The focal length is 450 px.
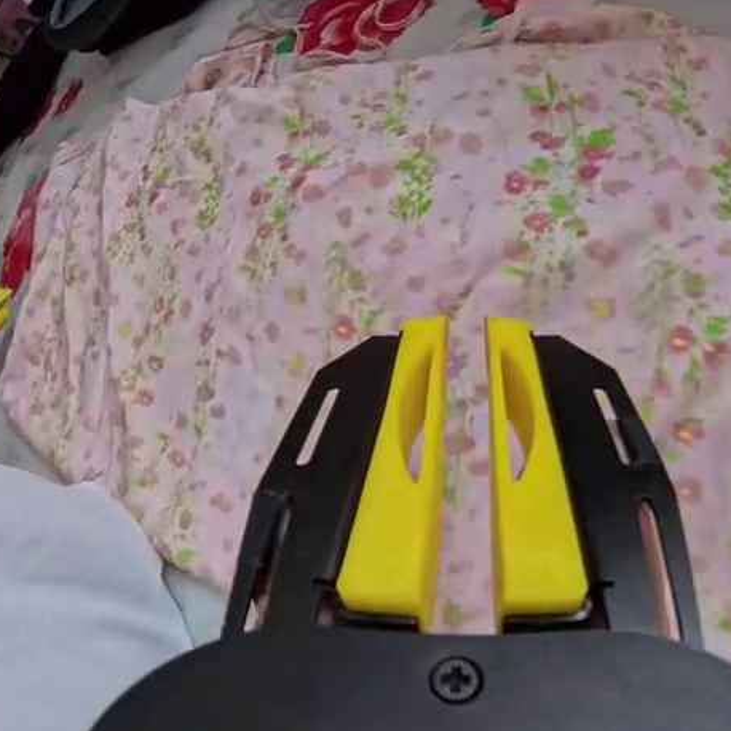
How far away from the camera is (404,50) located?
1.017 ft

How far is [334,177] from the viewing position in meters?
0.28

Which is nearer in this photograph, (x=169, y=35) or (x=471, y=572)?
(x=471, y=572)

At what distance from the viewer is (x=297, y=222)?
288 millimetres

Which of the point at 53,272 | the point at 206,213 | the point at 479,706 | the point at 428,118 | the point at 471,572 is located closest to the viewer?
the point at 479,706

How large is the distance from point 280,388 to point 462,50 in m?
0.28

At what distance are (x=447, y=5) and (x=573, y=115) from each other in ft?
0.62

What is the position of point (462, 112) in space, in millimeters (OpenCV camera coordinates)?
(57, -159, 250)

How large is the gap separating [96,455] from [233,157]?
27.8 centimetres

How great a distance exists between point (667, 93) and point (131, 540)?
18.65 inches

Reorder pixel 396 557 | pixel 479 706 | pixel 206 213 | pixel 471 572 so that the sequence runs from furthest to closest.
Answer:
1. pixel 206 213
2. pixel 471 572
3. pixel 396 557
4. pixel 479 706

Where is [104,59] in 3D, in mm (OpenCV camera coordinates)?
(-477, -508, 604)

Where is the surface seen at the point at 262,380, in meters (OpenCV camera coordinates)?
(-0.068, 0.010, 0.294)

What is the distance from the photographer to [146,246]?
14.99 inches

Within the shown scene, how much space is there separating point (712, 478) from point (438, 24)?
1.241ft

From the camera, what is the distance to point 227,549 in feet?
0.91

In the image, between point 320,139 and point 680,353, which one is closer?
point 680,353

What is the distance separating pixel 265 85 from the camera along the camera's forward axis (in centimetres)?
33.6

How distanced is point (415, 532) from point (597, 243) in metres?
0.19

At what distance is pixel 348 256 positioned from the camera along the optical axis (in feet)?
0.88

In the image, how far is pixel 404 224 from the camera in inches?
9.89

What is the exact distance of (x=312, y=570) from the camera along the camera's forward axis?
0.218ft

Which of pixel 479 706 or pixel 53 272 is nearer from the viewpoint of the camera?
pixel 479 706
